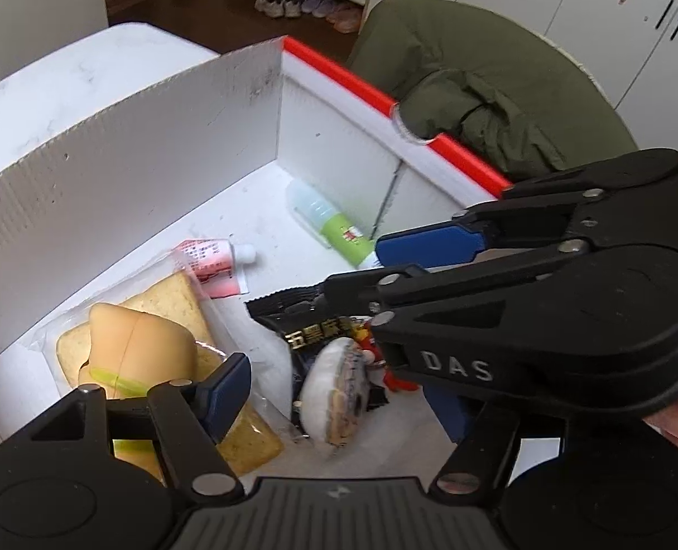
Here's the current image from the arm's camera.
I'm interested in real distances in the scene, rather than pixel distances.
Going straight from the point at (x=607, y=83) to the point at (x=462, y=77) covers 129 cm.
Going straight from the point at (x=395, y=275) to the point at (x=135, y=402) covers 9 cm.
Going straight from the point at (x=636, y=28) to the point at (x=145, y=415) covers 177 cm.
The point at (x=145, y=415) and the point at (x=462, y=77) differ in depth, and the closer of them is the point at (x=145, y=415).
